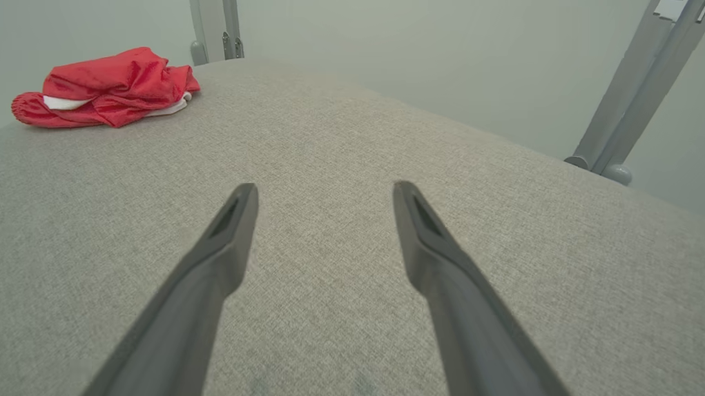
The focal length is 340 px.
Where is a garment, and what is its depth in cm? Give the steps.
Location: (105, 88)
Opposite edges: (13, 114), (192, 72)
Span in pixels = √((192 - 13)² + (114 - 72)²) = 184 px
True span ≈ 19.5 cm
Distance from the camera = focal length · true span / span in pixels = 340 · 19.5 / 184 = 36.0 cm
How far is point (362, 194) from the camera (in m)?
0.27
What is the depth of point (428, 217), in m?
0.09
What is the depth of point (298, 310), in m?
0.19
